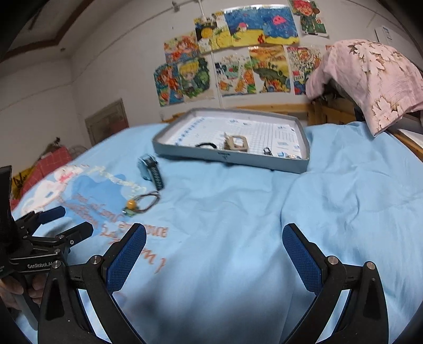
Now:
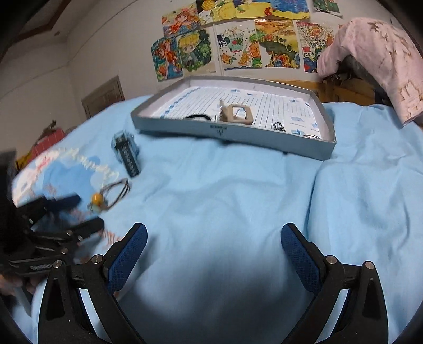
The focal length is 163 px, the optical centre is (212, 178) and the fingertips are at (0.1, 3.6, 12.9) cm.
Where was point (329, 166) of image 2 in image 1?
[302, 176]
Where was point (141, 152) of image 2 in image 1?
[162, 172]
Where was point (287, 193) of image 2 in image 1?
[272, 196]
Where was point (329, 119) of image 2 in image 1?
[307, 141]
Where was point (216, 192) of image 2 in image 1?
[225, 197]
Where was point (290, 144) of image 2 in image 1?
[275, 164]
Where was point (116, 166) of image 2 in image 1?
[141, 182]
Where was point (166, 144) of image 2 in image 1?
[182, 166]
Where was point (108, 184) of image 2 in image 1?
[137, 195]
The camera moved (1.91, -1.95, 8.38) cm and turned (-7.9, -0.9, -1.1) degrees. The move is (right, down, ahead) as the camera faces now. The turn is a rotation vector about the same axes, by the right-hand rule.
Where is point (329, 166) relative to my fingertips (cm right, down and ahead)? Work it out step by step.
In image 1: (302, 176)
Lens distortion: too large to triangulate
Estimated depth ≈ 15.3 cm
Right of the camera ≈ 13.5 cm
Down from the camera ≈ -1.5 cm
From the fingertips = (right, down, depth) - fingertips = (13.5, -1.5, 15.3) - (0.1, 3.6, 12.9) = (13.4, -5.1, 2.4) cm
Between the fingers? no
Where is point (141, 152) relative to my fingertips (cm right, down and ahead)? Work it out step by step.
In image 1: (162, 172)
Lens distortion: too large to triangulate
Estimated depth ≈ 25.8 cm
Right of the camera ≈ -12.3 cm
Down from the camera ≈ -4.5 cm
From the fingertips = (right, down, depth) - fingertips = (-12.3, -4.5, 25.8) - (0.1, 3.6, 12.9) = (-12.4, -8.1, 12.9) cm
Between the fingers? no
